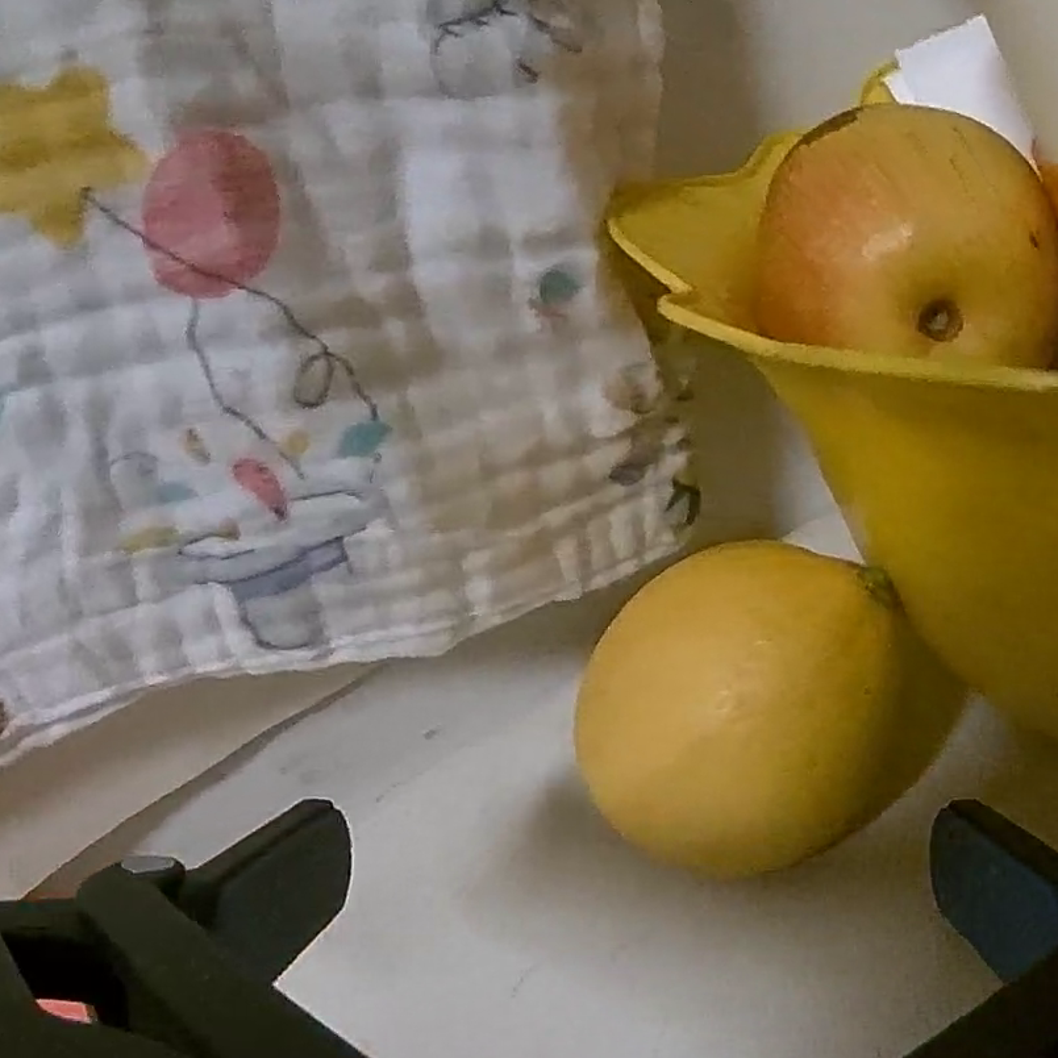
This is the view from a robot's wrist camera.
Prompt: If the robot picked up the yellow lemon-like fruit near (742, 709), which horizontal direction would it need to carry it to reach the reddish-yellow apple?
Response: Right.

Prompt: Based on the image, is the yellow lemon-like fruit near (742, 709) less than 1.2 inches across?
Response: No.

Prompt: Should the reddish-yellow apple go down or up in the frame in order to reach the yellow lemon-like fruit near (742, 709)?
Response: Down.

